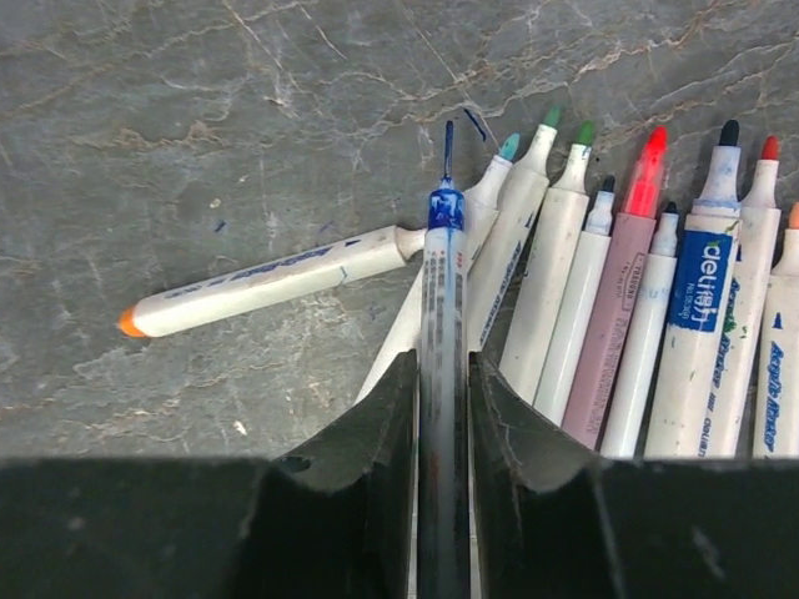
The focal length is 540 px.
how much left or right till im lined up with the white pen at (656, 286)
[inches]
right 2.4 inches
